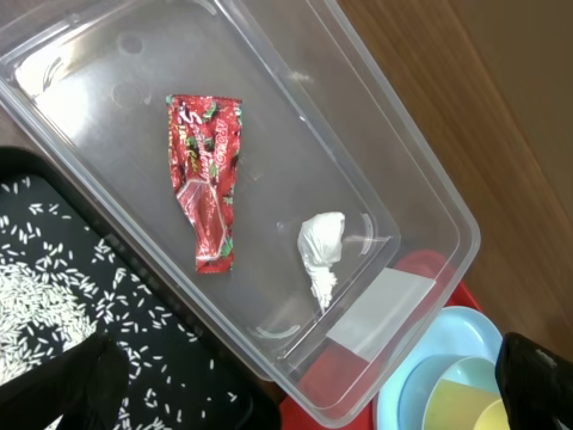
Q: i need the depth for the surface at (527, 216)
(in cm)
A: 47.5 centimeters.
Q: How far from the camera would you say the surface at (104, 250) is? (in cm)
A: 28.4 centimeters.
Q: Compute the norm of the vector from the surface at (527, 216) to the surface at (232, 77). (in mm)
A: 401 millimeters.
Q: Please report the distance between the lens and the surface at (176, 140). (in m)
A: 0.297 meters.
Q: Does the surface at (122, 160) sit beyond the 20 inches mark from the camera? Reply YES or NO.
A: NO.
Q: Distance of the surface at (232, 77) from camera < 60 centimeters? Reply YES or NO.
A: YES.
